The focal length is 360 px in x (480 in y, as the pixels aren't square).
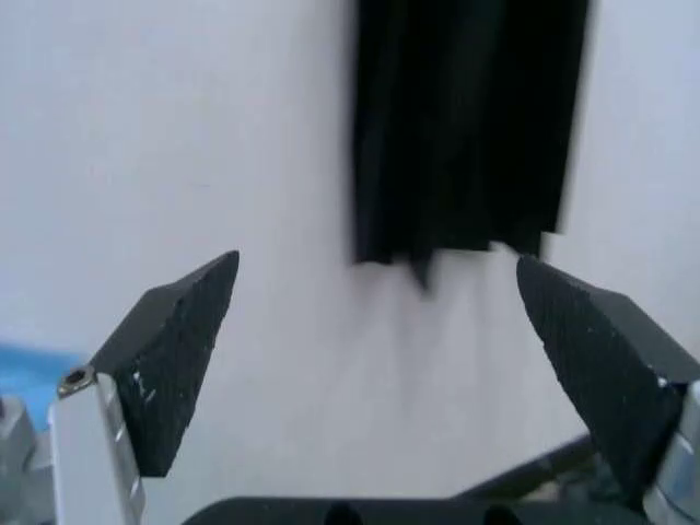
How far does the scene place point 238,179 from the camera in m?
0.373

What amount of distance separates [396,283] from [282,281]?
0.150 metres

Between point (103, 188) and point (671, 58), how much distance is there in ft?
2.464

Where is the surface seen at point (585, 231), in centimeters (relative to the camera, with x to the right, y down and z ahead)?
(37.4, -4.2, 55.9)

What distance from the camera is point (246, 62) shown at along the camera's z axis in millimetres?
347

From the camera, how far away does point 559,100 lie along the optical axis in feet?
1.335

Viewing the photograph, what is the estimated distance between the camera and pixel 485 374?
1.856 ft

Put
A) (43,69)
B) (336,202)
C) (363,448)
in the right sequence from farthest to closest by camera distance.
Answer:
1. (363,448)
2. (336,202)
3. (43,69)

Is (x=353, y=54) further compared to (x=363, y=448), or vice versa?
(x=363, y=448)

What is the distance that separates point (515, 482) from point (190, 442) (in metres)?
0.565

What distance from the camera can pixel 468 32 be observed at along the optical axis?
0.346 m

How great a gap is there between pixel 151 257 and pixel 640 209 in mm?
722

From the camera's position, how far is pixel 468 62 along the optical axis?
362mm

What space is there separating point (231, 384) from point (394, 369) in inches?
8.65

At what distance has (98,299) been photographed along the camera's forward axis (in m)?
0.360

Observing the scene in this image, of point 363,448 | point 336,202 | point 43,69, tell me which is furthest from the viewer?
point 363,448

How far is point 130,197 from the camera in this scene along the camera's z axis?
0.345 m

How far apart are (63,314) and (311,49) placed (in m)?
0.318

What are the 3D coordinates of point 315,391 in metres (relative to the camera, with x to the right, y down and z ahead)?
(-0.043, 0.123, 0.472)

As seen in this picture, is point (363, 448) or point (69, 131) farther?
point (363, 448)

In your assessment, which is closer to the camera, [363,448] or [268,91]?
[268,91]

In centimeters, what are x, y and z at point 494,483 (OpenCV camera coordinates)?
(26.3, 29.2, 63.6)

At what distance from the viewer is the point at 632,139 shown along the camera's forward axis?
54.1 centimetres
